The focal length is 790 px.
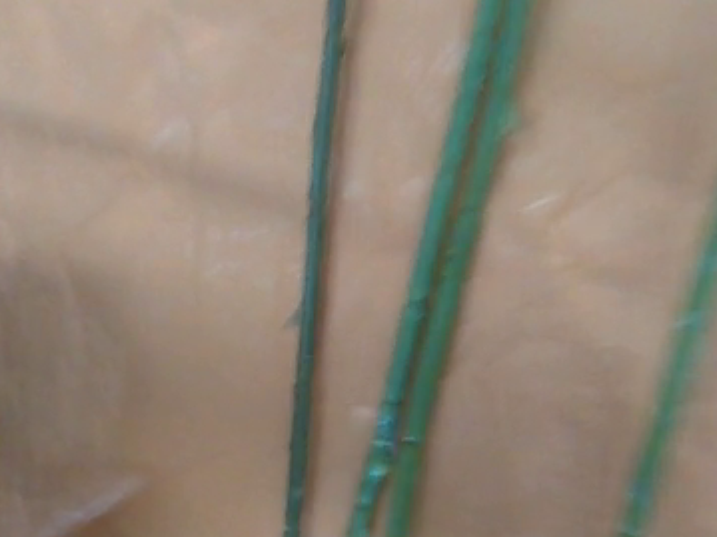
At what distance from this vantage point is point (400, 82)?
16.5 cm

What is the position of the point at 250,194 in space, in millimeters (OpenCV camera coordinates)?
(-24, -16, 181)

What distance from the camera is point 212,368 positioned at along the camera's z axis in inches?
7.42

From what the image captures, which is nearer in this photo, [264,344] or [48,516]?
[264,344]

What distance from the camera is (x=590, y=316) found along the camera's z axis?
0.153 metres

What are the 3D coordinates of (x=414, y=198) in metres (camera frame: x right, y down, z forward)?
(0.012, -0.015, 0.166)

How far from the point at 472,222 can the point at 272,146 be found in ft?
0.160

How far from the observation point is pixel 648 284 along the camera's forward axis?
0.484 ft

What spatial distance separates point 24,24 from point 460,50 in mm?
111

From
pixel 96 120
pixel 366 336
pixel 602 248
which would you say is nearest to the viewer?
pixel 602 248

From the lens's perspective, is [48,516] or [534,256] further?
[48,516]

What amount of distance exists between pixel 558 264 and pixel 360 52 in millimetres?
61

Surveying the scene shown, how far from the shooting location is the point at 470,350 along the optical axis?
16.4 cm

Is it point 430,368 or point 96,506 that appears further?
point 96,506

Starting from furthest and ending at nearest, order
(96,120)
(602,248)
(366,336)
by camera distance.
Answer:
1. (96,120)
2. (366,336)
3. (602,248)

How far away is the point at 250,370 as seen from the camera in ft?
0.606

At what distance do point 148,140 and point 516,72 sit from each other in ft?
0.288

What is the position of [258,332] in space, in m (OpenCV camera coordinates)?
(-0.023, 0.015, 0.183)

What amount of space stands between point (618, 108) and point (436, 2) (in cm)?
4.3

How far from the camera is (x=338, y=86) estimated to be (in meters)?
0.170

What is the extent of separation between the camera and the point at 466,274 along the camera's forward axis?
0.162 m

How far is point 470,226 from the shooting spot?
161 millimetres

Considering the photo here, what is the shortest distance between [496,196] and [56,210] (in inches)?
4.39
